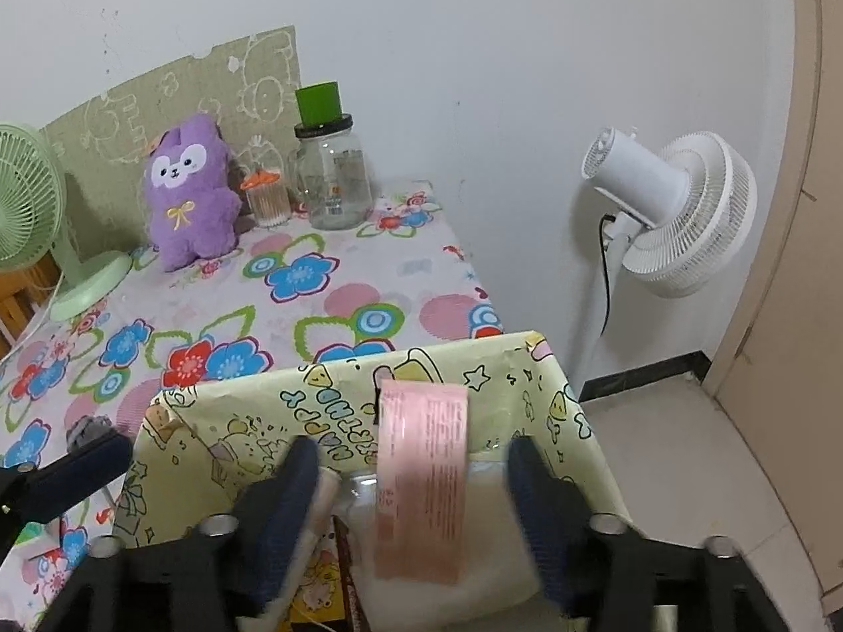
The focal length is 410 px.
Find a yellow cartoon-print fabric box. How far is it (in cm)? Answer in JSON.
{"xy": [206, 439], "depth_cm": 19.3}
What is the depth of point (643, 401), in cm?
111.5
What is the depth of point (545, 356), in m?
0.17
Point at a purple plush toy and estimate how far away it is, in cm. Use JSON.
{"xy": [191, 202], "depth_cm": 45.8}
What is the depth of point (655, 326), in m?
0.98
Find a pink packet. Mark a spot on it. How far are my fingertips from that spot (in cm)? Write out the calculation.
Where the fingertips would meet: at (415, 454), depth: about 12.9 cm
Pink packet: at (423, 418), depth: about 18.1 cm
Ahead = object depth - fingertip depth = 18.1 - 12.9 = 5.2 cm
Right of the fingertips: about 0.4 cm
Down from the fingertips: about -0.2 cm
Distance = sqrt(ahead^2 + right^2 + down^2) = sqrt(5.2^2 + 0.4^2 + (-0.2)^2) = 5.2 cm
